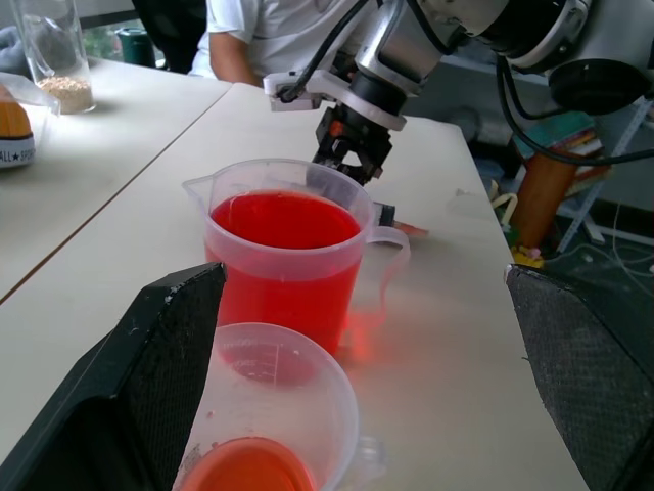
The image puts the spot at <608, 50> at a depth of 0.276 meters.
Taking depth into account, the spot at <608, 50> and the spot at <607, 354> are 0.303 meters apart.
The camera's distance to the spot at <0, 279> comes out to 0.273 meters.
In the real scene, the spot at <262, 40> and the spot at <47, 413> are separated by 1.088 meters, point to point.
